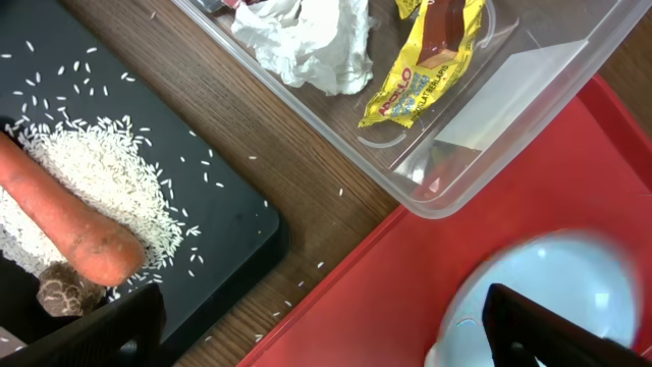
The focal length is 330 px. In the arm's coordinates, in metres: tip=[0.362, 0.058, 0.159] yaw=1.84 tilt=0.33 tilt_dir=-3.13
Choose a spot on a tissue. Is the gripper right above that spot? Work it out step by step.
Tissue: pixel (307, 35)
Spot straight below the gripper: (306, 197)
Error right in the image ≈ -0.002 m
Error up in the image ≈ 0.102 m
Image right, in the arm's axes = (cos(yaw), sin(yaw)) = (cos(1.84), sin(1.84)) = (-0.266, 0.964)
Image up, in the arm's axes = (-sin(yaw), cos(yaw)) = (-0.964, -0.266)
Move = error right × image right + error up × image up = -0.002 × (-0.266, 0.964) + 0.102 × (-0.964, -0.266) = (-0.098, -0.029) m
Goal = tip + move = (0.362, 0.058) + (-0.098, -0.029) = (0.264, 0.029) m
Distance to move = √((-0.098)² + (-0.029)²) = 0.102 m
Lined up (within 0.02 m)? 0.102 ≥ 0.02, so no
